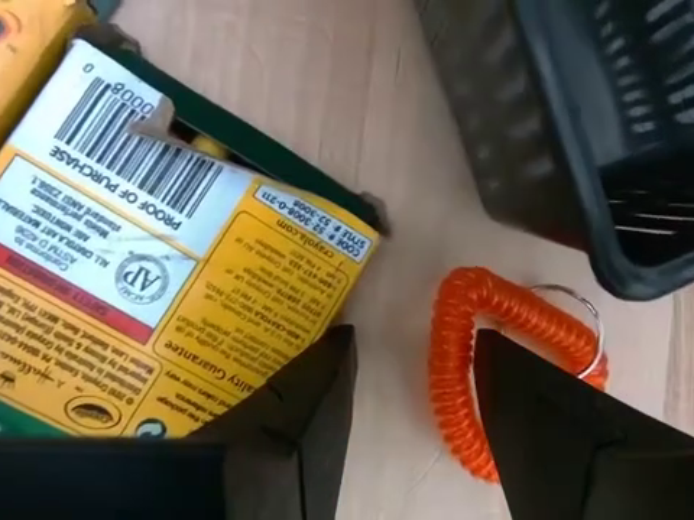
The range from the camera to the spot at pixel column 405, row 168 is 11.4 cm.
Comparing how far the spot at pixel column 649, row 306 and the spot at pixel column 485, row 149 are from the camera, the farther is the spot at pixel column 649, row 306.
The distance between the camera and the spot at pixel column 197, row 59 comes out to 10.5 cm.
